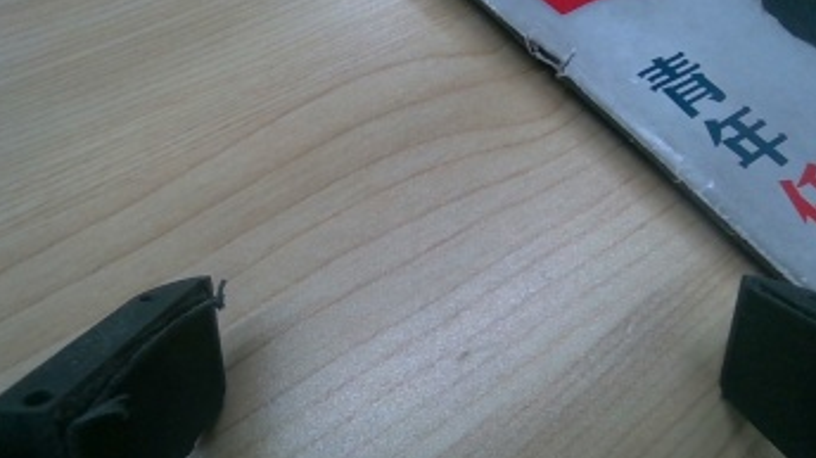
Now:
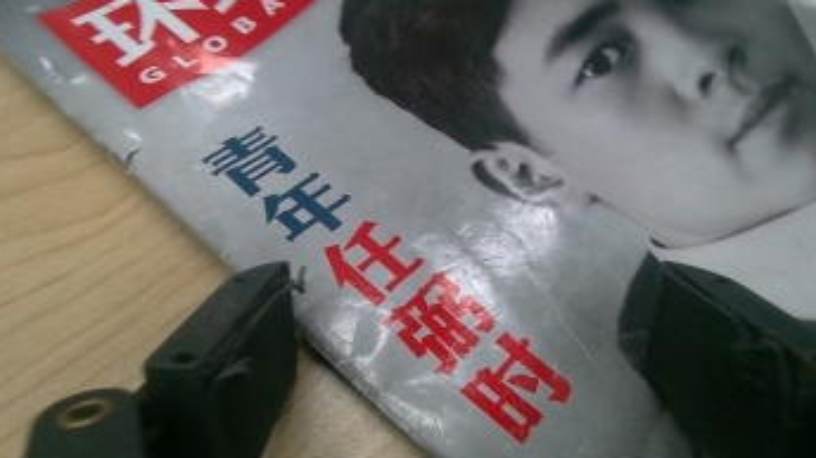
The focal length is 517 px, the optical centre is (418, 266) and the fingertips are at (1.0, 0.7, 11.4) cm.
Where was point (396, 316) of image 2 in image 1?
out of view
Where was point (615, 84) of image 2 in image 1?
out of view
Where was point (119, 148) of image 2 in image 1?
[556, 48]
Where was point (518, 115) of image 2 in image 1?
out of view
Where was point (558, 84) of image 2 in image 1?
out of view
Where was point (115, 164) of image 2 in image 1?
[550, 68]
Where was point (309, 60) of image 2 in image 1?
out of view
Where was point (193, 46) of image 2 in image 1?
out of view
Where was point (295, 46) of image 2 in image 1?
out of view
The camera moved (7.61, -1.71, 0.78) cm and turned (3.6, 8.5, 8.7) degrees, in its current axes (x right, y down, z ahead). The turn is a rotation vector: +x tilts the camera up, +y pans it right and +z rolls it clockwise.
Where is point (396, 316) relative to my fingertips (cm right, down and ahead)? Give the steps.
In image 1: out of view, so can't triangulate
Estimated depth ≈ 9.4 cm
Right of the camera = (x - centre x) · depth / focal length = (396 - 418) · 9.4 / 517 = -0.4 cm
Down from the camera = (y - centre y) · depth / focal length = (316 - 266) · 9.4 / 517 = 0.9 cm
Offset = (right, down, depth) - fingertips = (-0.4, 0.9, 9.4) - (1.0, 0.7, 11.4) = (-1.4, 0.2, -2.0) cm
Would the fingertips close on that exact spot? yes
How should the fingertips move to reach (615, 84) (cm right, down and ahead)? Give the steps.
In image 1: out of view, so can't triangulate
Estimated depth ≈ 12.8 cm
Right of the camera = (x - centre x) · depth / focal length = (615 - 418) · 12.8 / 517 = 4.9 cm
Down from the camera = (y - centre y) · depth / focal length = (84 - 266) · 12.8 / 517 = -4.5 cm
Offset = (right, down, depth) - fingertips = (4.9, -4.5, 12.8) - (1.0, 0.7, 11.4) = (3.9, -5.2, 1.4) cm
Would the fingertips close on that exact spot? no
